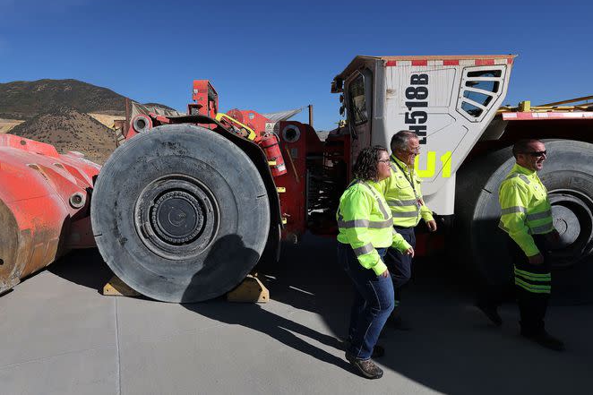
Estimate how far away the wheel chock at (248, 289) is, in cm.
344.7
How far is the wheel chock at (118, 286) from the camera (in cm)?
359.2
